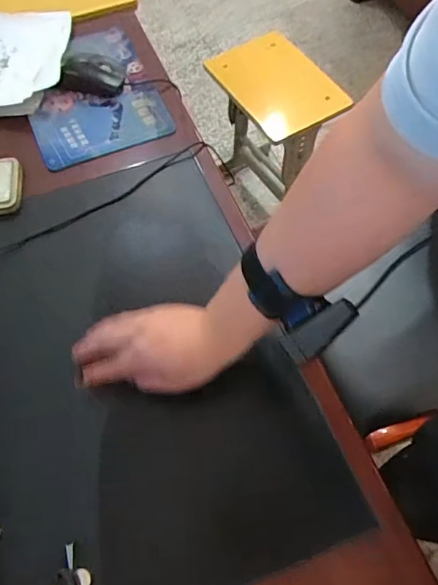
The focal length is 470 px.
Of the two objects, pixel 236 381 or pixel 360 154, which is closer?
pixel 360 154

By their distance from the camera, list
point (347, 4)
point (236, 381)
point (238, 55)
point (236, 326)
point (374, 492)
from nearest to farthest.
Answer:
point (236, 326)
point (374, 492)
point (236, 381)
point (238, 55)
point (347, 4)

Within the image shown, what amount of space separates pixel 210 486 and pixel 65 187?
42.3cm

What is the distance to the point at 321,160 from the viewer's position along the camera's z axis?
1.251ft

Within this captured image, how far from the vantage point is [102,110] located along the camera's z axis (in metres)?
0.702

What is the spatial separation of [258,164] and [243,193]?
0.527 ft

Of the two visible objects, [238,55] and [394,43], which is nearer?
[238,55]

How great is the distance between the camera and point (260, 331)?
42.7 centimetres

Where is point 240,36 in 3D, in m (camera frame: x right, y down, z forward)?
(0.080, -0.964, 1.897)

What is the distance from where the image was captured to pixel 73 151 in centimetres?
65.9

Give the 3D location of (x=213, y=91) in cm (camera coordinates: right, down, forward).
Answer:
(-2.3, -70.6, 174.8)

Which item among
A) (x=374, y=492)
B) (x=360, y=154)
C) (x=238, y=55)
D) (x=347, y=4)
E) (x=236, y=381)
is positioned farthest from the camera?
(x=347, y=4)

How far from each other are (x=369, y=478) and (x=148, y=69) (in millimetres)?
640

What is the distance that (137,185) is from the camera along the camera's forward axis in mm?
637

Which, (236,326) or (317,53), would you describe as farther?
(317,53)

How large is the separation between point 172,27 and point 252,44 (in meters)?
0.851

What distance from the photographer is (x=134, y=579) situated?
1.423 ft

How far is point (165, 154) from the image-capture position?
0.666 meters

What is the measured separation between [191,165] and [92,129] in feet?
0.490

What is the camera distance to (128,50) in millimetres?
768

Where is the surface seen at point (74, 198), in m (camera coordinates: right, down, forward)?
(-0.189, -0.120, 0.621)

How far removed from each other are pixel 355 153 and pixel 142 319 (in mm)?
243

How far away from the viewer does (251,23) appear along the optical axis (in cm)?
193.0
